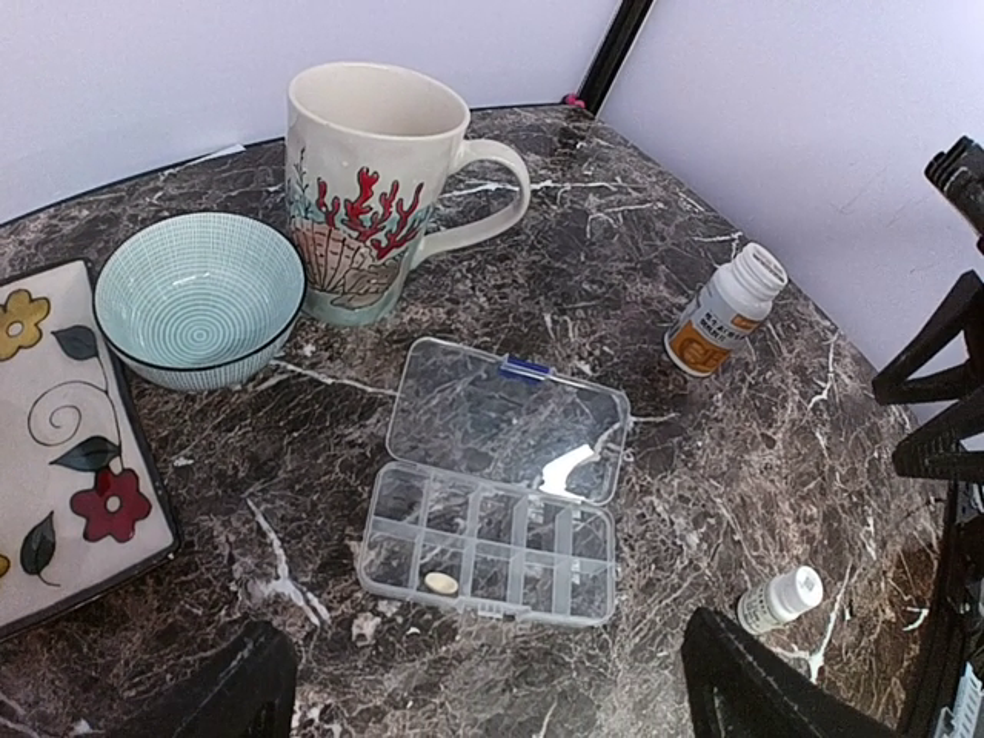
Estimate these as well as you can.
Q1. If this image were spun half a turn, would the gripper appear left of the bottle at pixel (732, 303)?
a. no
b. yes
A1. a

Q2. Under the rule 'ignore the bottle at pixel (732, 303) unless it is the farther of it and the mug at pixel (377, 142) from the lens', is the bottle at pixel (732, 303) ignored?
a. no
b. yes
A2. a

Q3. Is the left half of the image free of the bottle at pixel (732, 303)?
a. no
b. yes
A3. b

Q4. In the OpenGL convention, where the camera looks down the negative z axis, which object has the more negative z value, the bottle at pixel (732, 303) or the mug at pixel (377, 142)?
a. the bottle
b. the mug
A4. a

